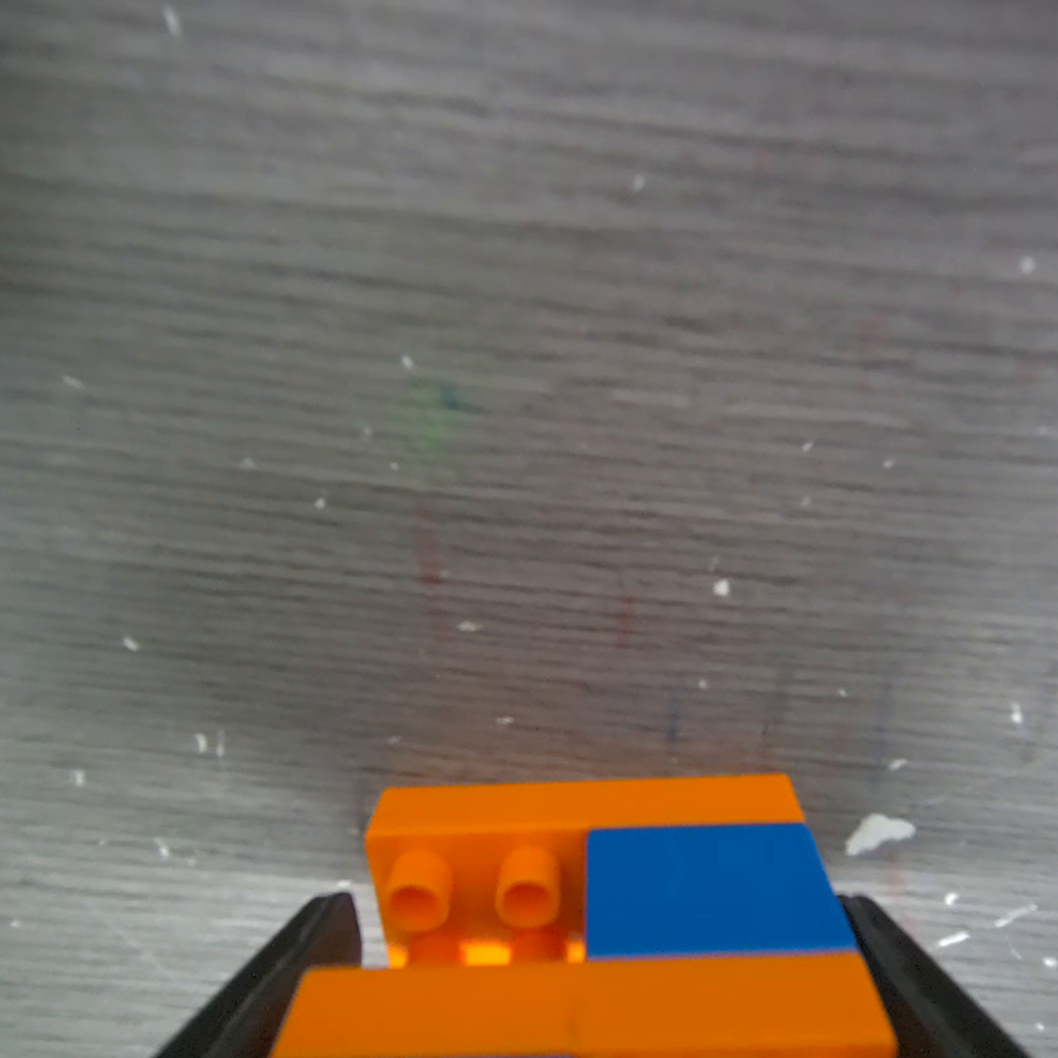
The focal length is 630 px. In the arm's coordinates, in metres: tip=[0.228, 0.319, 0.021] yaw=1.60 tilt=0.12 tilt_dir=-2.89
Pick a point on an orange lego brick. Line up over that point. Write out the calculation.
Orange lego brick: pixel (720, 1036)
Going straight down, the gripper lands at: (616, 878)
Error right in the image ≈ 0.011 m
Error up in the image ≈ 0.016 m, after correcting for the viewing angle (in raw pixels, the point is below the landing spot)
Image right, in the arm's axes = (cos(yaw), sin(yaw)) = (cos(1.60), sin(1.60)) = (-0.029, 1.000)
Image up, in the arm's axes = (-sin(yaw), cos(yaw)) = (-1.000, -0.029)
Move = error right × image right + error up × image up = 0.011 × (-0.029, 1.000) + 0.016 × (-1.000, -0.029) = (-0.016, 0.011) m
New position = tip + move = (0.228, 0.319) + (-0.016, 0.011) = (0.212, 0.330) m
Length of the move = √((-0.016)² + 0.011²) = 0.019 m
Lined up to begin with (within 0.02 m)? 0.019 < 0.02, so yes
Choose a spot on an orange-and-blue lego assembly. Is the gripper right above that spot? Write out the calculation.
Orange-and-blue lego assembly: pixel (626, 974)
Going straight down, the gripper lands at: (616, 878)
Error right in the image ≈ 0.001 m
Error up in the image ≈ 0.016 m, after correcting for the viewing angle (in raw pixels, the point is below the landing spot)
Image right, in the arm's axes = (cos(yaw), sin(yaw)) = (cos(1.60), sin(1.60)) = (-0.029, 1.000)
Image up, in the arm's axes = (-sin(yaw), cos(yaw)) = (-1.000, -0.029)
Move = error right × image right + error up × image up = 0.001 × (-0.029, 1.000) + 0.016 × (-1.000, -0.029) = (-0.016, 0.001) m
New position = tip + move = (0.228, 0.319) + (-0.016, 0.001) = (0.212, 0.320) m
Length of the move = √((-0.016)² + 0.001²) = 0.016 m
Lined up (within 0.02 m)? 0.016 < 0.02, so yes
